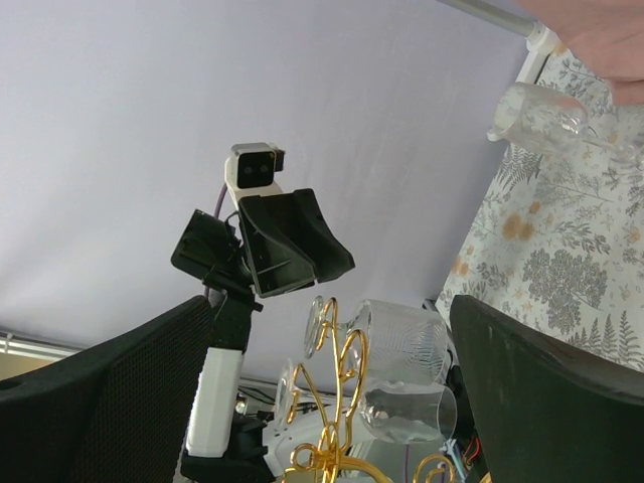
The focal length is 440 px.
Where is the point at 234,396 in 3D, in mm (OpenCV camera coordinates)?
(-116, 208, 582)

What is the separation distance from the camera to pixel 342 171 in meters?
0.813

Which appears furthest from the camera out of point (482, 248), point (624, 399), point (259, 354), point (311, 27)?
point (259, 354)

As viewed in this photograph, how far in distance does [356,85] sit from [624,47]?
15.99 inches

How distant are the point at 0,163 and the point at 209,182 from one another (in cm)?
36.1

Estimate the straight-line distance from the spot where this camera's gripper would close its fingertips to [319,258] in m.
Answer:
0.265

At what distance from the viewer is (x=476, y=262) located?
0.782 metres

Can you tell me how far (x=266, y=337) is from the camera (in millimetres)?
932

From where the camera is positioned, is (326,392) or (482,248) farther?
(326,392)

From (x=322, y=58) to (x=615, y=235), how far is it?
51.5cm

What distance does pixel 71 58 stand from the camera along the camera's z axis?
0.715 metres

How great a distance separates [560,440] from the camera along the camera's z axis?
76mm

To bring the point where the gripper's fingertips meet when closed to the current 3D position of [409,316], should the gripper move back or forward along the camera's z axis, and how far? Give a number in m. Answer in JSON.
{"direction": "forward", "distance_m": 0.228}

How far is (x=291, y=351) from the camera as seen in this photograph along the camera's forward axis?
3.114ft

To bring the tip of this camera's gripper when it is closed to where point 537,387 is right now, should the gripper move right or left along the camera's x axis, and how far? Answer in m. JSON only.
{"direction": "right", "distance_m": 0.040}

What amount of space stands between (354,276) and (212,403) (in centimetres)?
41.5

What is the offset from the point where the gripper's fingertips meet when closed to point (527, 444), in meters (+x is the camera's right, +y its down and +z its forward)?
(0.040, 0.023, -0.060)

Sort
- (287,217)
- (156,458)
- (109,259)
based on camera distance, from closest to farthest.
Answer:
(156,458) < (287,217) < (109,259)

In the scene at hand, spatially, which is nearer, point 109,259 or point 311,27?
point 311,27

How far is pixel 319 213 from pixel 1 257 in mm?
726

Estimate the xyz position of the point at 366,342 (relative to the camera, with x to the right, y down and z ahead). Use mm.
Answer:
(36, 81, 349)

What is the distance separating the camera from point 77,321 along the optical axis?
0.895 meters

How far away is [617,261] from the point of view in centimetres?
49.3

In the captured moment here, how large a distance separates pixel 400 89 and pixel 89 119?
54.2cm

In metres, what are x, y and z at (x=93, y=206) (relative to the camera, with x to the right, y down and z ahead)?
(-0.423, -0.064, 0.813)

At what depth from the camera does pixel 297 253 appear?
1.240 ft

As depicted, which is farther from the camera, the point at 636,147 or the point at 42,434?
the point at 636,147
